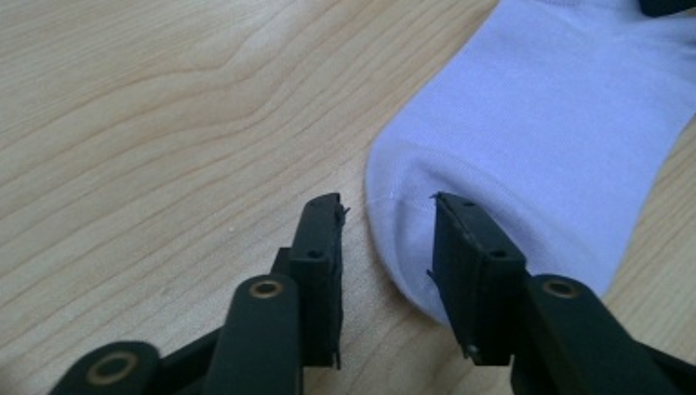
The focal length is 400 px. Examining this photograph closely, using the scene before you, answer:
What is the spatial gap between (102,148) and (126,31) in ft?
0.168

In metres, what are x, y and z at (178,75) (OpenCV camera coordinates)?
(-0.060, -0.043, 0.140)

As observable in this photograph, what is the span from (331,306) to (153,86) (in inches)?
4.23

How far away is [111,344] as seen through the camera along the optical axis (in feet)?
0.197

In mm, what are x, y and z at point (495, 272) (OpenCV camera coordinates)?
(26, 13, 70)

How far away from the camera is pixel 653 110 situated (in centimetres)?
14.6

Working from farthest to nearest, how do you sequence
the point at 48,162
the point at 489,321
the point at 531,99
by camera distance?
the point at 531,99, the point at 48,162, the point at 489,321

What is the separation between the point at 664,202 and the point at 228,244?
0.142m

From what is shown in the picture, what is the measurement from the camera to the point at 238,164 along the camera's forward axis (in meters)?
0.126

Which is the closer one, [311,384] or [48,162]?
[311,384]

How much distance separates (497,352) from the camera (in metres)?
0.075

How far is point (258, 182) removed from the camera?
0.124m

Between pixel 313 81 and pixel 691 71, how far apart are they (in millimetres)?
148

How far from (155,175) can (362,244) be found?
6.8 centimetres

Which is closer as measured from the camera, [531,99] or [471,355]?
[471,355]

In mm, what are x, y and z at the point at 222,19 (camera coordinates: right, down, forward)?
(-49, -69, 154)

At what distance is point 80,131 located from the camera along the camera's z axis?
127mm

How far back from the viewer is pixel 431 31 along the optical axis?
0.521ft

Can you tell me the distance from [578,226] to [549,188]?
1.5 cm

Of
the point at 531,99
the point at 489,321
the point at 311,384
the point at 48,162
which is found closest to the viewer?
the point at 489,321

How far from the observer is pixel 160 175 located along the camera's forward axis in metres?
0.123

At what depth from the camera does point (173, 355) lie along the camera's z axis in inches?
2.53

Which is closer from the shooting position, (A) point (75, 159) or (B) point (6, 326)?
(B) point (6, 326)
